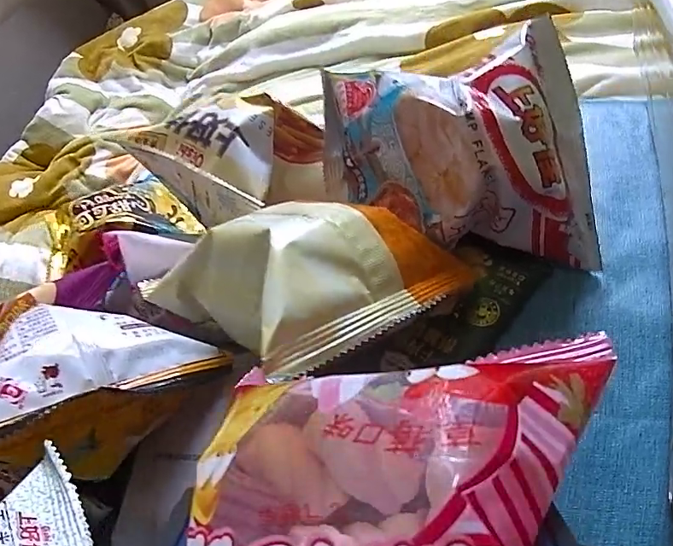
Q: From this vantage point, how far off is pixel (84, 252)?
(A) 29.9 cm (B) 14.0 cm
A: A
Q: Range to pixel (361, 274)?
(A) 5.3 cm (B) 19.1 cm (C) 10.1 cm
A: B
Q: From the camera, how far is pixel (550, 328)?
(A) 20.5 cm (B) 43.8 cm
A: A
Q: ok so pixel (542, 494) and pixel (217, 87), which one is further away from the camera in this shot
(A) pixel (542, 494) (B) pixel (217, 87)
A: B
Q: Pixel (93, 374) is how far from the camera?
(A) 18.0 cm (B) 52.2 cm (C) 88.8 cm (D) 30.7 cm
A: A
